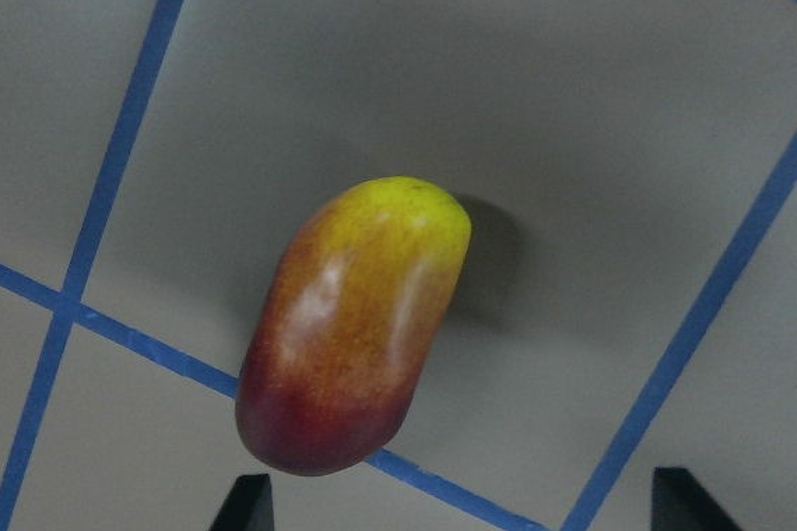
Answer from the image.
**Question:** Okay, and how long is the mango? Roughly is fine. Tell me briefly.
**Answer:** Maybe 0.11 m.

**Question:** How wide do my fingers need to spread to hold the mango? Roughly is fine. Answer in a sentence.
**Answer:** I'd estimate 0.06 m.

